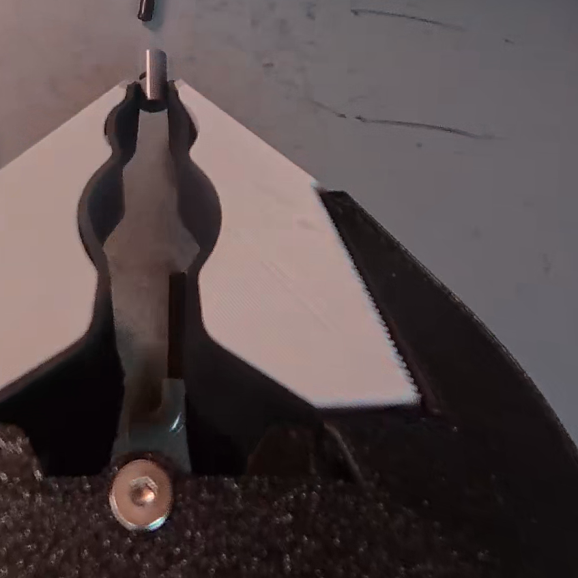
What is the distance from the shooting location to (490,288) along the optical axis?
0.179 meters

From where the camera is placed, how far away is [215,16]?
160mm

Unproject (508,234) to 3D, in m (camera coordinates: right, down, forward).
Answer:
(0.061, -0.019, 0.182)

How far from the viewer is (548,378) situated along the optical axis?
18.1 centimetres

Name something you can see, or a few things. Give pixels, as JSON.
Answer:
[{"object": "short grey sleeve", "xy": [154, 74]}]

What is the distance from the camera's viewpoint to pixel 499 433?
0.245 ft

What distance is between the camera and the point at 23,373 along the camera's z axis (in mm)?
66

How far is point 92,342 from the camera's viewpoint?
0.071 metres

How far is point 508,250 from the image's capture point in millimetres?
181

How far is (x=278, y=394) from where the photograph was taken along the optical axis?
0.237 ft

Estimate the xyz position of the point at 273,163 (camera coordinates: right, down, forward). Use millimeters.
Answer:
(-3, -24, 104)
